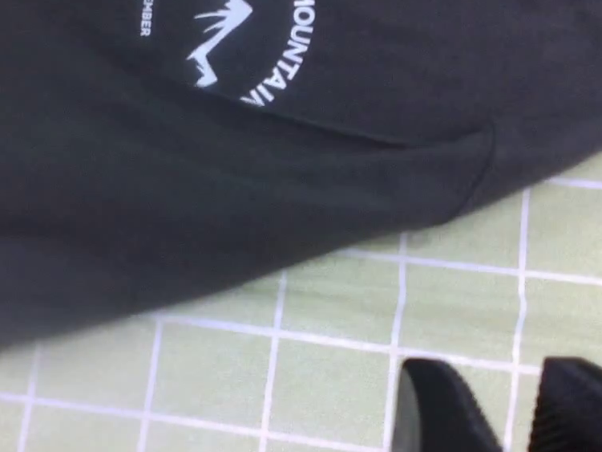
camera range to the tablecloth at x=202, y=386 - 29.2 centimetres
depth at point x=212, y=288 - 29.7 centimetres
point x=256, y=105 range from camera - 30.8 centimetres
